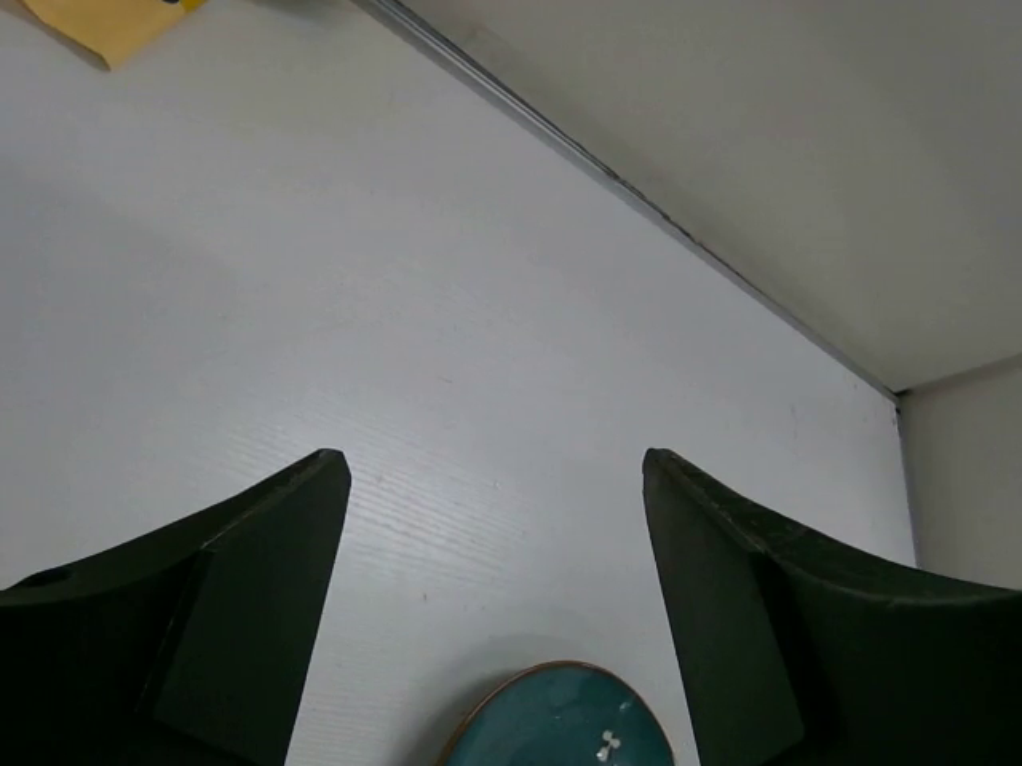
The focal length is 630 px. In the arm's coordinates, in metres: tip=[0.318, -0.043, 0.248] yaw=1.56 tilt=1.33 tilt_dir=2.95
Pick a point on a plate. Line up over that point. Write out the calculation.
Plate: at (562, 714)
Where the gripper would land: (242, 561)
Error right in the image ≈ 0.208 m
Error up in the image ≈ -0.085 m
Image right, in the arm's axes = (cos(yaw), sin(yaw)) = (cos(1.56), sin(1.56)) = (0.011, 1.000)
Image up, in the arm's axes = (-sin(yaw), cos(yaw)) = (-1.000, 0.011)
Move = error right · image right + error up · image up = 0.208 · (0.011, 1.000) + (-0.085) · (-1.000, 0.011) = (0.087, 0.207) m
Target = tip + move = (0.318, -0.043) + (0.087, 0.207) = (0.405, 0.164) m
Distance to move = √(0.087² + 0.207²) = 0.225 m
Lined up already (within 0.02 m)? 0.225 ≥ 0.02, so no
